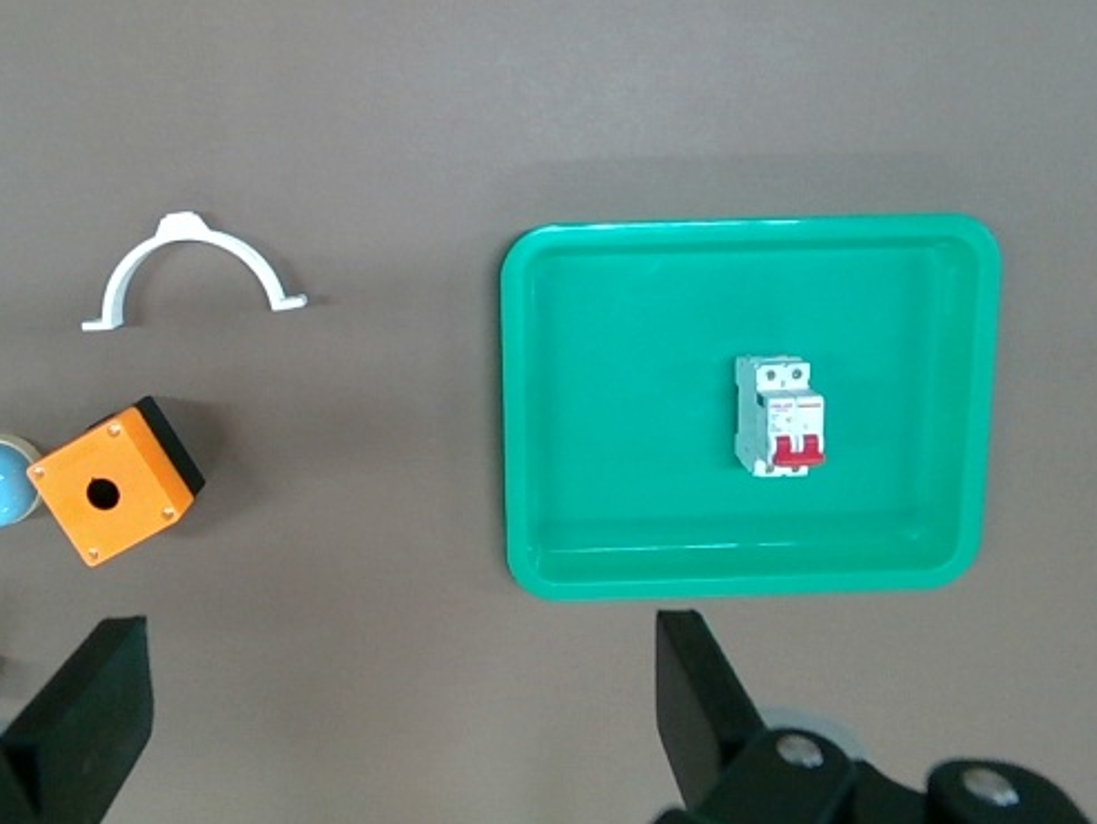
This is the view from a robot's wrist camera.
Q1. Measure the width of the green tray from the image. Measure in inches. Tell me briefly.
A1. 13.0 inches wide.

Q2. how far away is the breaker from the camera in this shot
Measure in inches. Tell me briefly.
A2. It's about 21.5 inches away.

